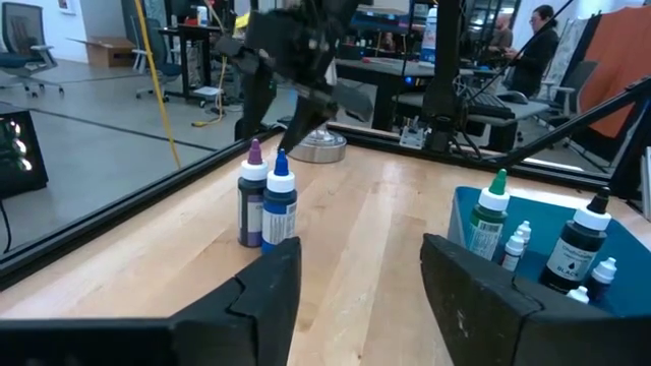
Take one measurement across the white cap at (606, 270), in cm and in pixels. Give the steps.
Real size ≈ 2.3 cm
Edges: (597, 280), (614, 263)
Size in pixels = √((614 - 597)² + (280 - 263)²) = 24 px
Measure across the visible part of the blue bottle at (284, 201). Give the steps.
Real size ≈ 3.2 cm
Edges: (263, 201), (296, 202)
Size in pixels = √((296 - 263)² + (202 - 201)²) = 33 px
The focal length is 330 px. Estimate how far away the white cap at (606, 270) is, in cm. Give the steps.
Depth = focal length × real size / size in pixels = 330 × 2.3 / 24 = 31.6 cm
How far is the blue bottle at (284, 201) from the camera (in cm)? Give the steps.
Depth = focal length × real size / size in pixels = 330 × 3.2 / 33 = 32.0 cm
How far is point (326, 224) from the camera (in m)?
0.429
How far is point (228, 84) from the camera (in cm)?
371.5
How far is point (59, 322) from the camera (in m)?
0.036
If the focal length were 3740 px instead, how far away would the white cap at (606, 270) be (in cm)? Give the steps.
Depth = focal length × real size / size in pixels = 3740 × 2.3 / 24 = 358.4 cm
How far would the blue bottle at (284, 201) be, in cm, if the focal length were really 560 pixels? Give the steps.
Depth = focal length × real size / size in pixels = 560 × 3.2 / 33 = 54.3 cm
